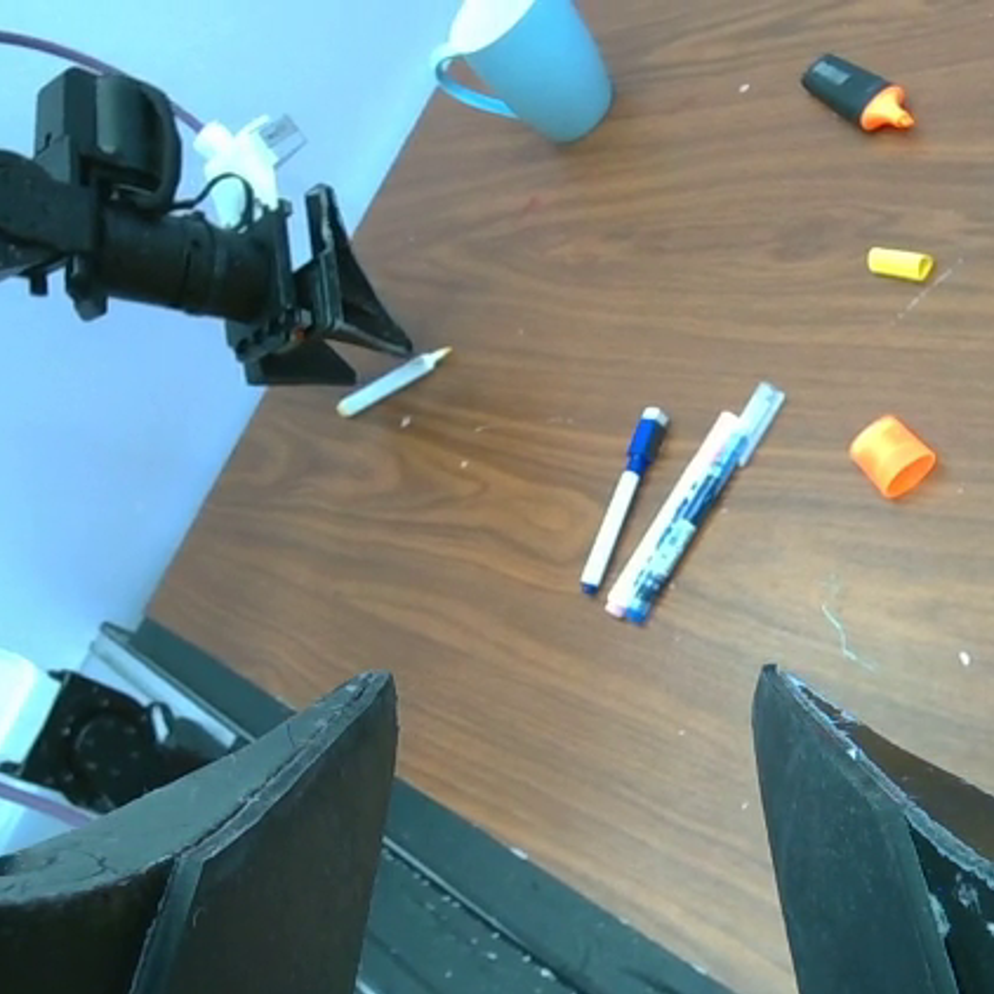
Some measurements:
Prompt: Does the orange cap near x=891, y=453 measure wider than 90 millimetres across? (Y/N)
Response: N

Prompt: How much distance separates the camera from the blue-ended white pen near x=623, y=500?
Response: ~50.8 centimetres

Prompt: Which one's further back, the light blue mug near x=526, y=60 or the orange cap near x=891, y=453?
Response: the light blue mug

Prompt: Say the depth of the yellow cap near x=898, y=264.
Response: ~46.4 centimetres

